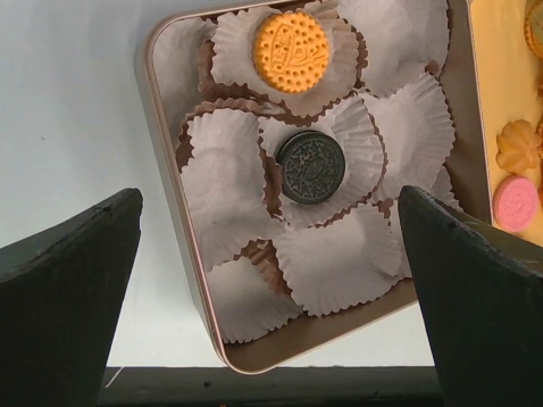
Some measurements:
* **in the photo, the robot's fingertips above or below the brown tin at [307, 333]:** above
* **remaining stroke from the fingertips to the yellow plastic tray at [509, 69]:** 17.9 centimetres
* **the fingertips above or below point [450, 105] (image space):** below
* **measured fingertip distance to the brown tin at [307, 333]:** 13.7 centimetres
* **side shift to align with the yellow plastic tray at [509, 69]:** right by 18.4 centimetres
